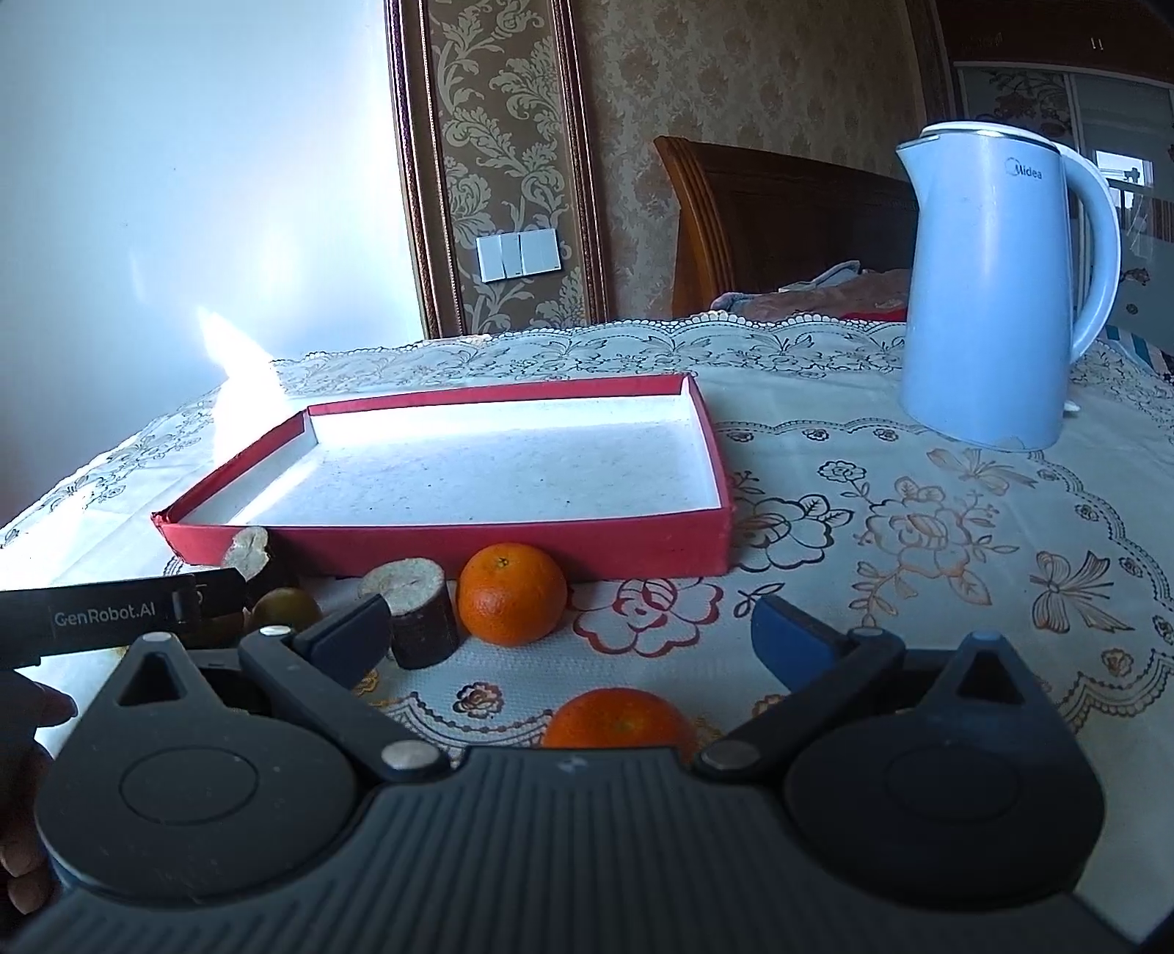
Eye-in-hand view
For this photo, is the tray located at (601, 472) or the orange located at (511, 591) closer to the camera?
the orange

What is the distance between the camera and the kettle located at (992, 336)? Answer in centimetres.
28.4 centimetres

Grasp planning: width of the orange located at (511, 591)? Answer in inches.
1.6 inches

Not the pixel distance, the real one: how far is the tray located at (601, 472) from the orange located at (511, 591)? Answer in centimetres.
14.4 centimetres

